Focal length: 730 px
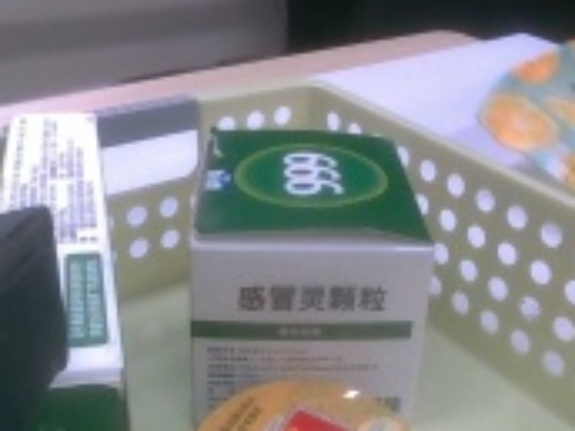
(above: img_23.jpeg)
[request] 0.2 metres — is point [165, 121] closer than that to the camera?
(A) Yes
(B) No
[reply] (B) No
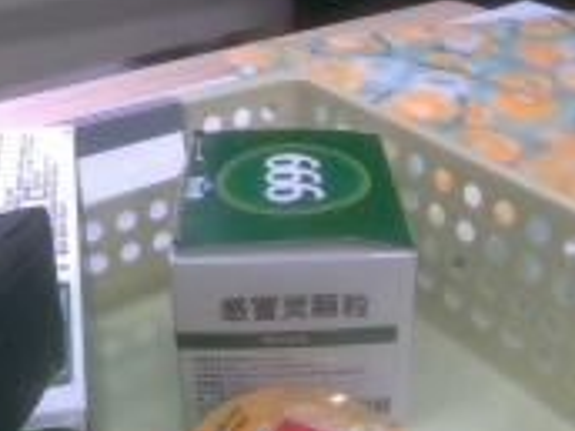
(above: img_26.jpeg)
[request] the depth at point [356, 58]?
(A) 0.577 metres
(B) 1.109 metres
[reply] (A) 0.577 metres
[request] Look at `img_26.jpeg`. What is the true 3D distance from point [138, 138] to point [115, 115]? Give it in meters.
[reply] 0.013 metres
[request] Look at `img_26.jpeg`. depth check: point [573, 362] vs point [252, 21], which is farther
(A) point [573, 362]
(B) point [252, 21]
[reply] (B) point [252, 21]
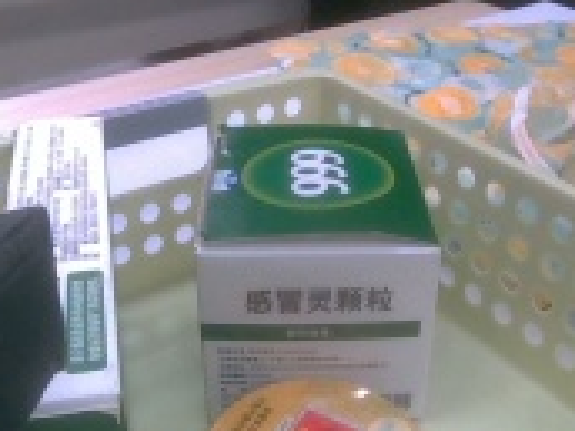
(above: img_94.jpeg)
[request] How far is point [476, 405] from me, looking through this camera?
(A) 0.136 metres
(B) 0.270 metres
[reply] (B) 0.270 metres
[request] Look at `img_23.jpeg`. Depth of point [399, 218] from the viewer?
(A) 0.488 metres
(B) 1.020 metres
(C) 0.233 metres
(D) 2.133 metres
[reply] (C) 0.233 metres
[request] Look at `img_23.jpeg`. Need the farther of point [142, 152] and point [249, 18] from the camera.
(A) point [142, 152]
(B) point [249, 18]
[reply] (B) point [249, 18]
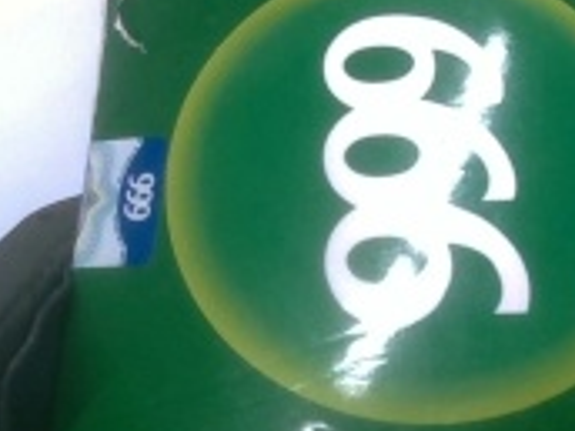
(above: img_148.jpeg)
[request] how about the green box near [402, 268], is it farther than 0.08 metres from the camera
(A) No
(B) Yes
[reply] (A) No
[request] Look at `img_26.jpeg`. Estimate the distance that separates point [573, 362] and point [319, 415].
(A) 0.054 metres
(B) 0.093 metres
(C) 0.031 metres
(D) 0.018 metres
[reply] (B) 0.093 metres
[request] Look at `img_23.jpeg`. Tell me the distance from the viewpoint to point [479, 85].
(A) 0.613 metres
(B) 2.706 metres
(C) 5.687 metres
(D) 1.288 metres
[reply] (A) 0.613 metres
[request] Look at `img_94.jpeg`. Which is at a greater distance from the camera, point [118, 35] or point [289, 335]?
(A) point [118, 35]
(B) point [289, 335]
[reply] (A) point [118, 35]
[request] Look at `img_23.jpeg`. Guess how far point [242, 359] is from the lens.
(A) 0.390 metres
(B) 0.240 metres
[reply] (B) 0.240 metres
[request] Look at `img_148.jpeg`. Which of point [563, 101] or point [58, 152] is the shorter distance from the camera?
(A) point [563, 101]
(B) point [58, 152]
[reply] (A) point [563, 101]
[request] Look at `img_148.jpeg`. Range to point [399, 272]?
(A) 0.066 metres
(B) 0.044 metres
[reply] (A) 0.066 metres
